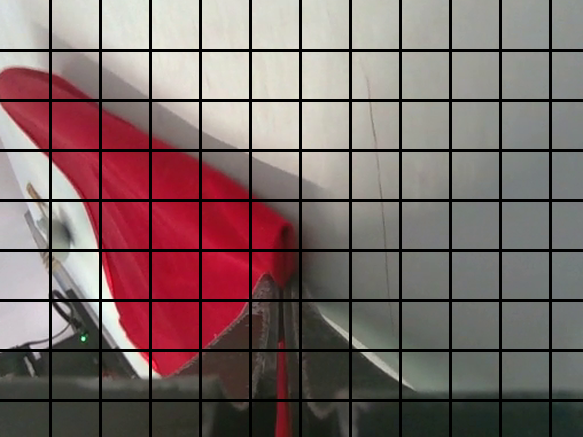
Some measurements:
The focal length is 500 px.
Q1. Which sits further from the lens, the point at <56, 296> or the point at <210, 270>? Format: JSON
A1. {"estimate": "point at <56, 296>"}

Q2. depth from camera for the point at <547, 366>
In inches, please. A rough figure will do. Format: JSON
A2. {"estimate_in": 3}

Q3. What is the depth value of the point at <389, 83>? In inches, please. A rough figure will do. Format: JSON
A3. {"estimate_in": 4}

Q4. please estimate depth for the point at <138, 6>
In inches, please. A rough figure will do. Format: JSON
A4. {"estimate_in": 6}

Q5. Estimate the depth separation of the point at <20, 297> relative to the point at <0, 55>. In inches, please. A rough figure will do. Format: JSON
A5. {"estimate_in": 17}

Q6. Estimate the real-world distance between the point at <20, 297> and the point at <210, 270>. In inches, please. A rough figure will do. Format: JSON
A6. {"estimate_in": 32}

